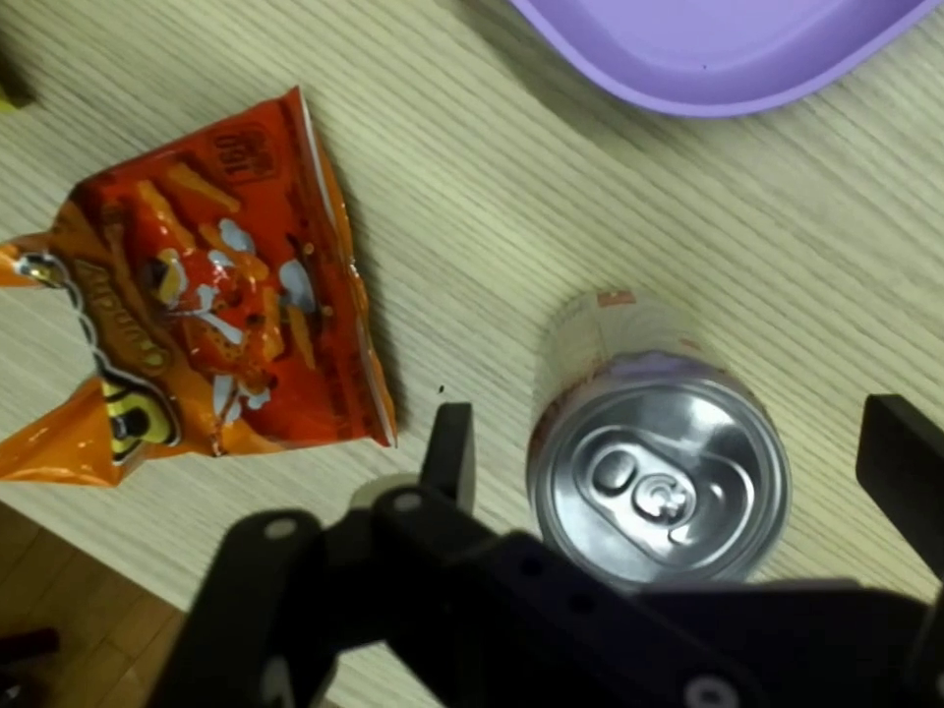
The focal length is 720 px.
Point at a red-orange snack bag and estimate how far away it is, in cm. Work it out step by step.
Pixel: (222, 305)
Edges: (110, 167), (194, 454)
Span in the image = √((194 − 110)² + (454 − 167)²) = 299 px
Physical span ≈ 8.2 cm
Depth = focal length × physical span ÷ span in the image = 720 × 8.2 ÷ 299 = 19.7 cm
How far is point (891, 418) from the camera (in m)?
0.15
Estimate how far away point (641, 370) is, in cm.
15.8
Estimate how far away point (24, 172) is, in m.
0.25
